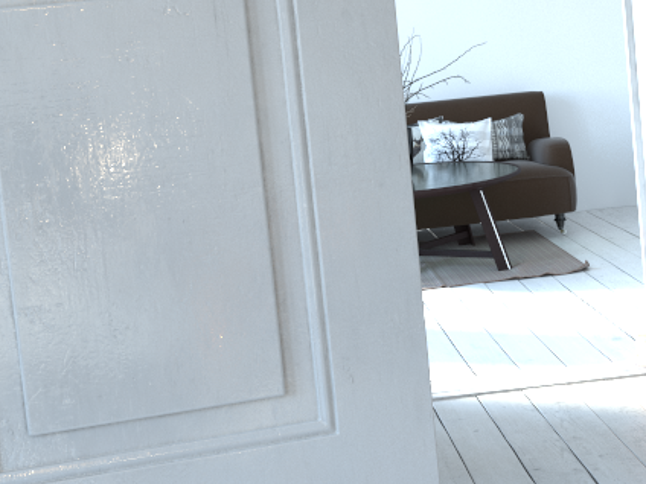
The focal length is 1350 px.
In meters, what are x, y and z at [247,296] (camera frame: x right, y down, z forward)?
(-0.09, 0.06, 1.61)

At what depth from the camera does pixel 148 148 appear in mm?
1565

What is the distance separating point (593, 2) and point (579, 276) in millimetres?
2596

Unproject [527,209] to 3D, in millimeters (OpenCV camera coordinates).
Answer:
(1197, -193, 7880)

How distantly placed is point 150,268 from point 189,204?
3.4 inches

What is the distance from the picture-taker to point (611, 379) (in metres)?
4.95

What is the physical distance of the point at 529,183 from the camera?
7874 millimetres

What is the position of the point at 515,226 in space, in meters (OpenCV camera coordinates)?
(1.23, -0.10, 8.62)

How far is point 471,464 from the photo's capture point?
4191mm

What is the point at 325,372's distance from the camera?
165 cm

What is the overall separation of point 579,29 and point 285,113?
7.43 meters

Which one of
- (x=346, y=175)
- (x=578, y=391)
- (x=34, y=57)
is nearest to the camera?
(x=34, y=57)

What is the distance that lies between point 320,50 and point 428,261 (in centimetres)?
610

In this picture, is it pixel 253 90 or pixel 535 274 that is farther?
pixel 535 274

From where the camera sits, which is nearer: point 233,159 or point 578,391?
point 233,159

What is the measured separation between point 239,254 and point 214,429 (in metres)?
0.21

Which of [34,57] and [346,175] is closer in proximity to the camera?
[34,57]

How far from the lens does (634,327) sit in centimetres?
567

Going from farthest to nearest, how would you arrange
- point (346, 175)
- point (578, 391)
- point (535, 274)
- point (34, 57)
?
1. point (535, 274)
2. point (578, 391)
3. point (346, 175)
4. point (34, 57)

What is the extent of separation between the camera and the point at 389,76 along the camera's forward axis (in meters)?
1.62

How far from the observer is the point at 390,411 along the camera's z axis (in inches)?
65.9

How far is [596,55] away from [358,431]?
293 inches

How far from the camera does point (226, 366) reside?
1.62m
